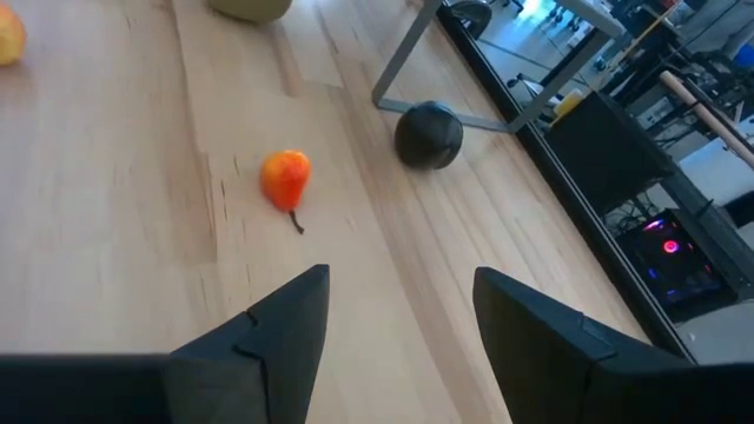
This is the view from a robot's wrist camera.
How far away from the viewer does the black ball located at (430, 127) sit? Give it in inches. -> Close to 12.0 in.
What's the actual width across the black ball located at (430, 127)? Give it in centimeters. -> Roughly 5.5 cm.
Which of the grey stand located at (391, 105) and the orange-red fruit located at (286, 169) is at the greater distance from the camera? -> the grey stand
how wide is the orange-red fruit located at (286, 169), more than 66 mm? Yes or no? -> No.
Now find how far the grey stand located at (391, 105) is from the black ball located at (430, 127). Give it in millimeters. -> Roughly 74 mm in a straight line.
